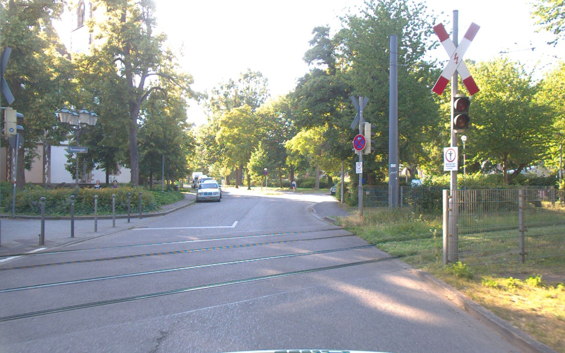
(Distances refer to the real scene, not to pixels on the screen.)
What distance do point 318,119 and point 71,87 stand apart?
14.4 m

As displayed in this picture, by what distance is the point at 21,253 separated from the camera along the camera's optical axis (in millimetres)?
9467

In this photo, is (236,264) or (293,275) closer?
(293,275)

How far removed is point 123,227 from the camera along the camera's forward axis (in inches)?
615

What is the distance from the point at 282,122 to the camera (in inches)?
2922

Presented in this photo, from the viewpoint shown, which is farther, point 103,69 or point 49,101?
point 103,69

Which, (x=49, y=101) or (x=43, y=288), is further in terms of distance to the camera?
(x=49, y=101)

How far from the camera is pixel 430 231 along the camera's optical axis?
43.0 feet

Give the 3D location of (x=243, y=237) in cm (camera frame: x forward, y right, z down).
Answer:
(1232, -112, 159)

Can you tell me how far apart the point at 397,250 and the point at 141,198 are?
46.9ft

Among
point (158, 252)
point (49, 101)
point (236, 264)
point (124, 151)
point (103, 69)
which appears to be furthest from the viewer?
point (124, 151)

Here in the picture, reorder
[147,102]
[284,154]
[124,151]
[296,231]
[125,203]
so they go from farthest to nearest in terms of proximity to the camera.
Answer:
[284,154] > [124,151] > [147,102] > [125,203] > [296,231]

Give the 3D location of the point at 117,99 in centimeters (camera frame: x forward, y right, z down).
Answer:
(3237, -1156, -481)

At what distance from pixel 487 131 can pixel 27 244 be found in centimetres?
2282

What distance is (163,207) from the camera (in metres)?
24.6

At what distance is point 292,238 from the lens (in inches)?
488

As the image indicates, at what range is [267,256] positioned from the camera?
9386mm

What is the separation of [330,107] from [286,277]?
67.3 feet

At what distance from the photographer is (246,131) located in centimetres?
7602

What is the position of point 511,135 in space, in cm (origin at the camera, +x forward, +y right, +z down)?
(2771, 1306, -214)

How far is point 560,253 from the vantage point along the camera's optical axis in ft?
30.6

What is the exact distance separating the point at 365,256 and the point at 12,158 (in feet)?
177

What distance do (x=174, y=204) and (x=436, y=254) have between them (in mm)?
20638
